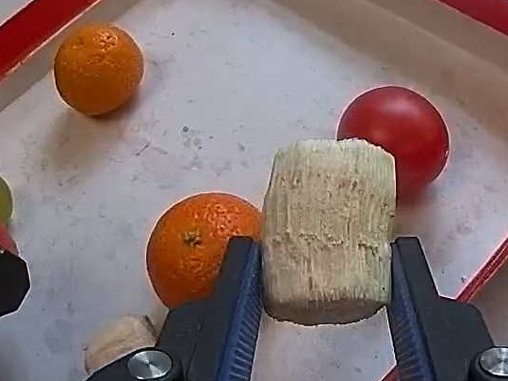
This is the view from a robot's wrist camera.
Q1. Could you tell me how long the pale cylindrical crumbly block at pixel (328, 206) is in the real world?
Options: 7.7 centimeters | 3.9 centimeters
A1. 3.9 centimeters

Q2. Looking at the pale cylindrical crumbly block at pixel (328, 206), how wide is it?
Options: 0.6 centimeters | 2.6 centimeters | 1.3 centimeters | 5.4 centimeters
A2. 2.6 centimeters

Q3. Calculate the distance from the round red tomato at pixel (390, 116) to the red-rimmed white tray at pixel (265, 14).
Options: 21.1 centimeters | 9.7 centimeters | 4.4 centimeters
A3. 9.7 centimeters

